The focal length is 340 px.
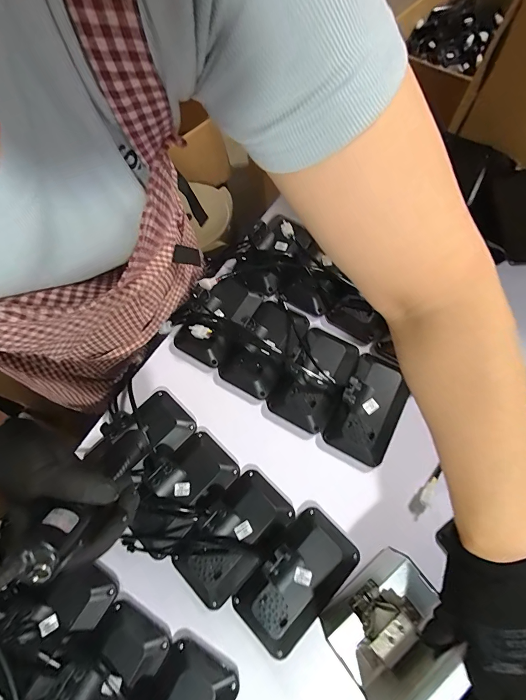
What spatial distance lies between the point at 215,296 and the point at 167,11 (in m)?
0.453

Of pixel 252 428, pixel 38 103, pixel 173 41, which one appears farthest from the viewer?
pixel 252 428

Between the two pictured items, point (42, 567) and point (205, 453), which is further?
point (205, 453)

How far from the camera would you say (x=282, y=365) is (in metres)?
0.531

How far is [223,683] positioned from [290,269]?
0.575 metres

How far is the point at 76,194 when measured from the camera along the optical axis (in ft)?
0.688

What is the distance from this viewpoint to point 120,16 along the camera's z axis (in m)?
0.137

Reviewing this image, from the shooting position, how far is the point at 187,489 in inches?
18.61

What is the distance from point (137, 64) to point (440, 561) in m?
0.570

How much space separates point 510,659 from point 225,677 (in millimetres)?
314

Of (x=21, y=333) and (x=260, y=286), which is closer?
(x=21, y=333)

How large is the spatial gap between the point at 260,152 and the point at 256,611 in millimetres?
488

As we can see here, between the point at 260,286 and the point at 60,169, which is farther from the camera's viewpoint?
the point at 260,286

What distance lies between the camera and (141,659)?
41.1 cm

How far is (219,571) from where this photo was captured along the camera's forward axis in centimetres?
43.6

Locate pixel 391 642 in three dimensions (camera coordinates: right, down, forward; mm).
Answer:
(127, 290, 338)

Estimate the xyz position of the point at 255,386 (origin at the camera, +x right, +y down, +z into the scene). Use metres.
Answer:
(-0.011, 0.057, 0.531)

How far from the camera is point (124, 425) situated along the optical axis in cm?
49.3

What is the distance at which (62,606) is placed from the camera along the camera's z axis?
428mm

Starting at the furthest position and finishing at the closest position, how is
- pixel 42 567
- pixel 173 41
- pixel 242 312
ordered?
pixel 242 312 → pixel 42 567 → pixel 173 41

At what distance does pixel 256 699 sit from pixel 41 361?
0.499 metres

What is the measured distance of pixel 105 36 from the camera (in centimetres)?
14.3

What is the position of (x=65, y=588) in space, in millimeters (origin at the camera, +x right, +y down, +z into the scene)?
(-251, 304, 436)
